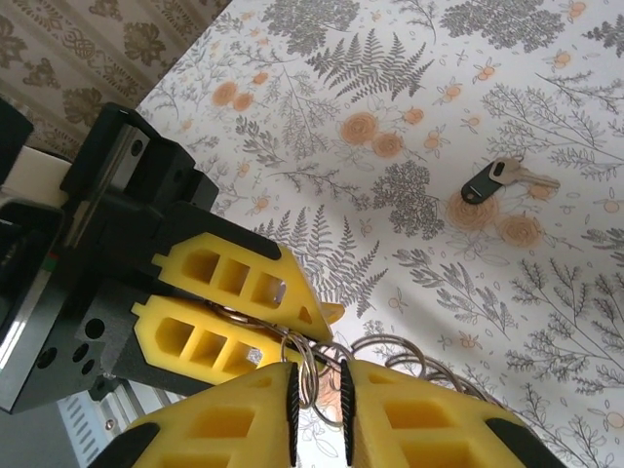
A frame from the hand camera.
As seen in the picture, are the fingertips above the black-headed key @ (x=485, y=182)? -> no
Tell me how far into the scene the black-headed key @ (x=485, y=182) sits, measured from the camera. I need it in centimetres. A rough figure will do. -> 32
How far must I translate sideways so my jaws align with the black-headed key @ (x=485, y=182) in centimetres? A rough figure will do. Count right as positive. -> +15
